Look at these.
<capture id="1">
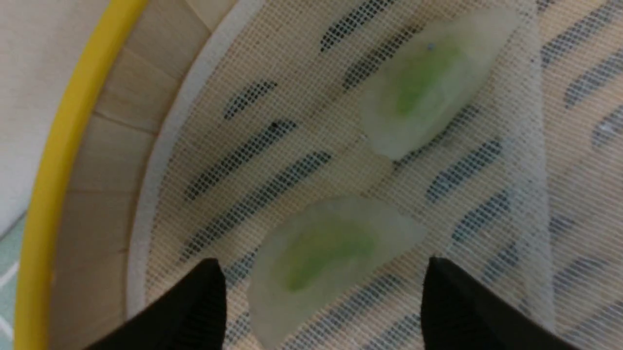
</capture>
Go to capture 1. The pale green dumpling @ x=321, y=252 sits 4.7 in from the camera.
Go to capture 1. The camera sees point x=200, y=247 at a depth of 4.8 in.
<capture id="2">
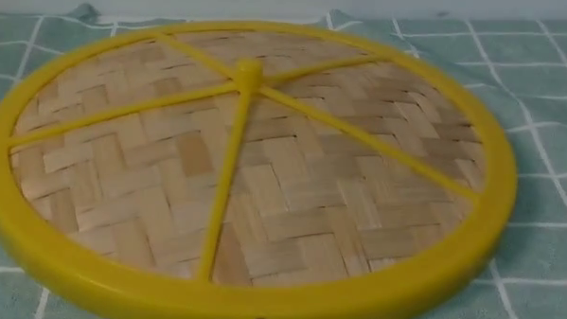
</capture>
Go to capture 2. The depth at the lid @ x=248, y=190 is 14.3 in.
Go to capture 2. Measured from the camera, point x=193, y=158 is 14.9 in away.
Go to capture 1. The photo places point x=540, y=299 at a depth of 4.5 in.
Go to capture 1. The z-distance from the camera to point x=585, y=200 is 4.5 in.
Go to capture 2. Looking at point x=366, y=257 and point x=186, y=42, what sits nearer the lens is point x=366, y=257.
